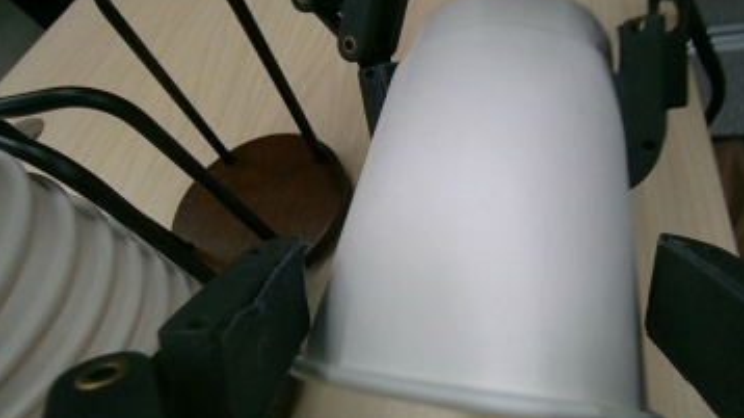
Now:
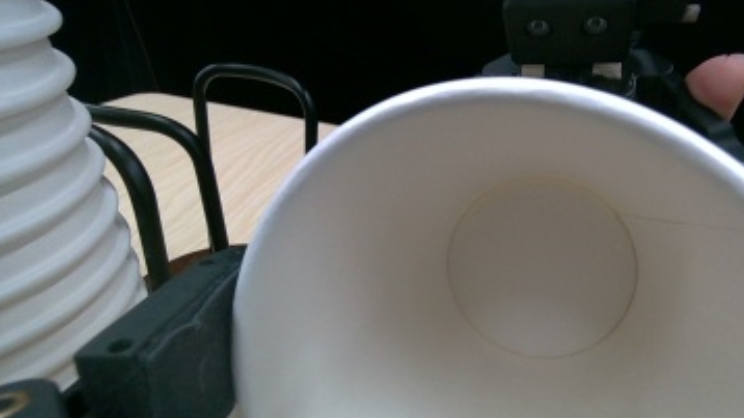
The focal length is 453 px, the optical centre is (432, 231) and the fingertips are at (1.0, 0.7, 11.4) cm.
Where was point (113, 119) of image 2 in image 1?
[13, 111]
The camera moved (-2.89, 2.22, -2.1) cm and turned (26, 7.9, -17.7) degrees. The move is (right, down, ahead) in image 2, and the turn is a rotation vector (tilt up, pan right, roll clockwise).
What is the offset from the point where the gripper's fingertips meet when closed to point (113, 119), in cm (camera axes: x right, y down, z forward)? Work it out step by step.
Match in image 1: (13, 111)
Lens distortion: small
Without the rotation = (13, 111) rotated by (-26, -7.9, 17.7) degrees = (-45, 176)
Parallax in x = -45 - 113 = -158 px
Pixels from centre = -45 - 432 = -477 px
Depth = (focal length × move right - pixels from centre × move ahead) / parallax = (453 × (-2.89) - (-477) × (-2.1)) / (-158) = (-1309.17 - 1001.7) / (-158) = -2310.87 / (-158) = 14.6 cm
Right of the camera = (x - centre x) × depth / focal length = (113 - 432) × 14.6 / 453 = -10.3 cm
Down from the camera = (y - centre y) × depth / focal length = (119 - 231) × 14.6 / 453 = -3.6 cm
Offset = (right, down, depth) - fingertips = (-10.3, -3.6, 14.6) - (1.0, 0.7, 11.4) = (-11.3, -4.3, 3.2) cm
Would the fingertips close on that exact spot? no
